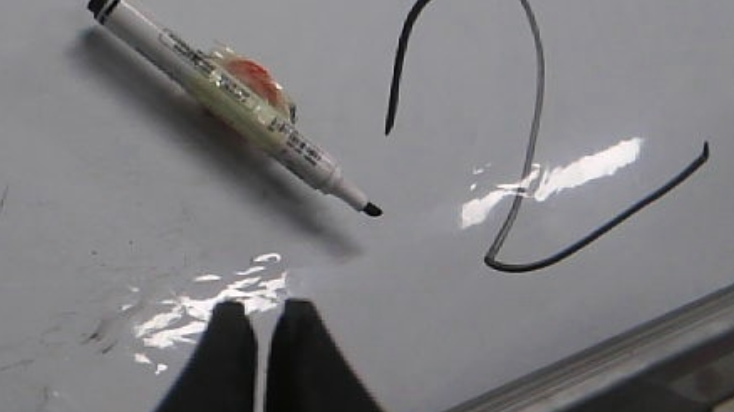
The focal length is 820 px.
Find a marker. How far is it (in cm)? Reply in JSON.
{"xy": [223, 96], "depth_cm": 31.0}
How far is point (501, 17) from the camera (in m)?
0.390
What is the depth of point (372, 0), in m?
0.367
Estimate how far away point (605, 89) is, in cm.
40.0
